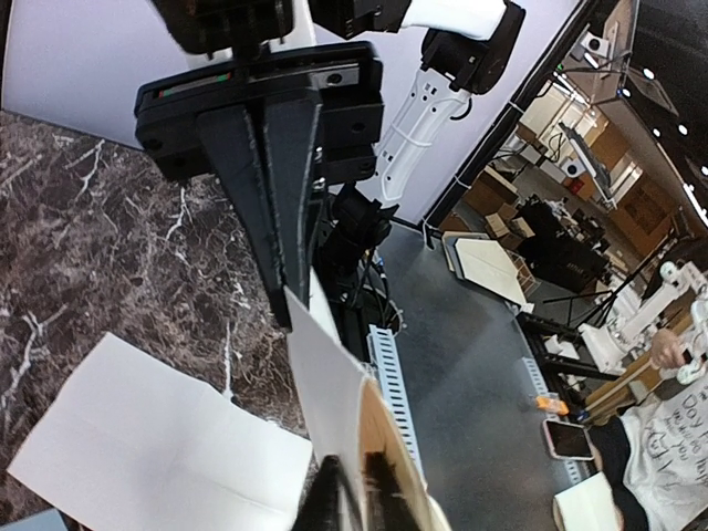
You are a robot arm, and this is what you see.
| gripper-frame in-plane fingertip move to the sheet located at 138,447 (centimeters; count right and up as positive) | [-19.1, -17.8] |
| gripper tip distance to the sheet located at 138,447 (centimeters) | 29.2 |
